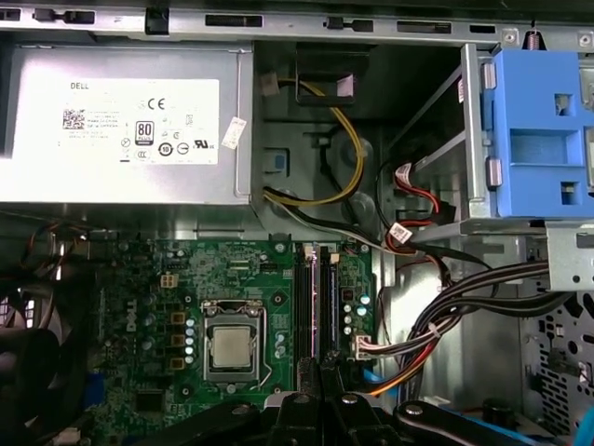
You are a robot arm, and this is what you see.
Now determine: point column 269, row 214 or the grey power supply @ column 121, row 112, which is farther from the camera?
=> point column 269, row 214
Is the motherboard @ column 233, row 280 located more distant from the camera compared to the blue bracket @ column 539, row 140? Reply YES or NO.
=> YES.
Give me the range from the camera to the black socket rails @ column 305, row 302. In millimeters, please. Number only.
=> 304
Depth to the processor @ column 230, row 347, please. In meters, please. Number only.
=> 0.298
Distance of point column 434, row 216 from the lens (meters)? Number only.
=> 0.244
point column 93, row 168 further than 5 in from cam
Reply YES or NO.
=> YES.
